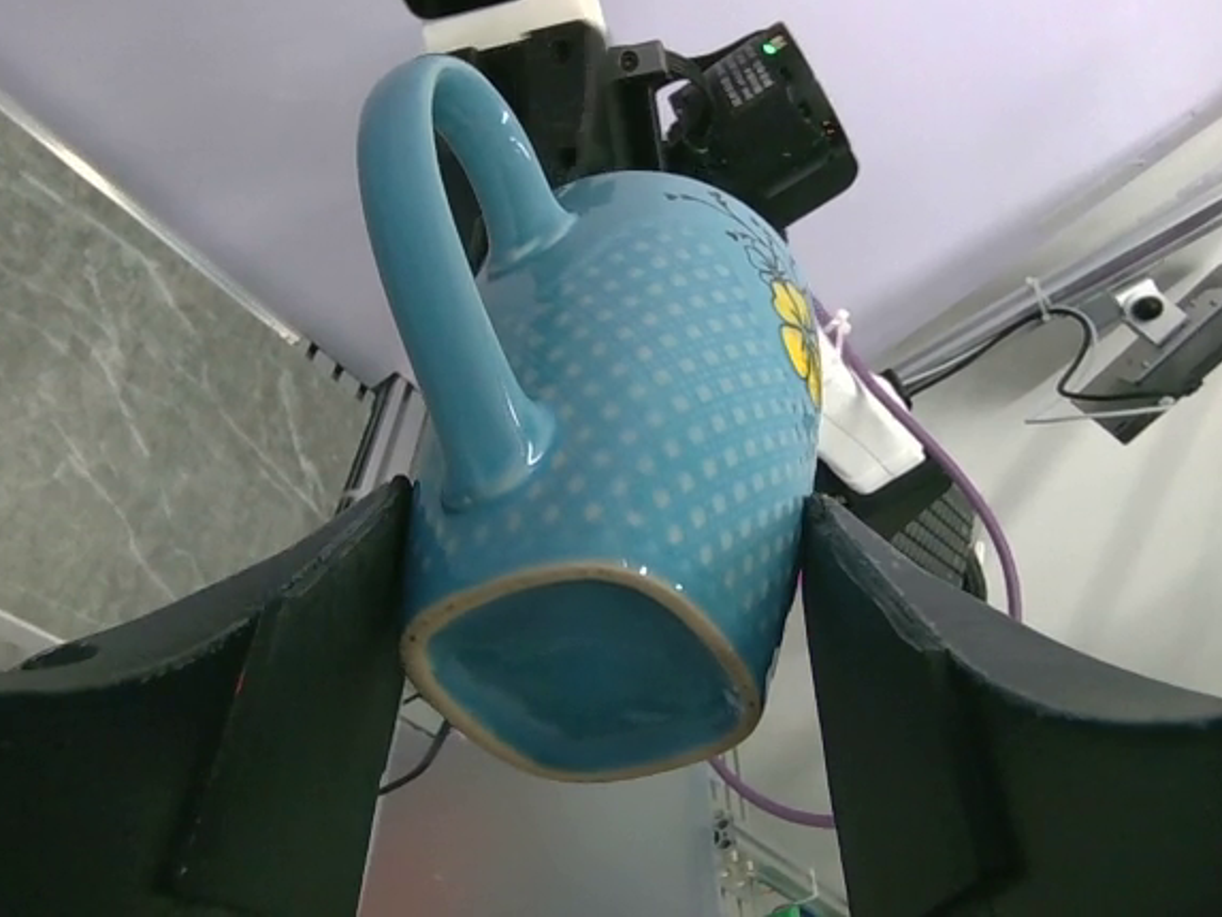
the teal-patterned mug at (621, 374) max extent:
11 centimeters.
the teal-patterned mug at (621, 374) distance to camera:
13 centimeters.
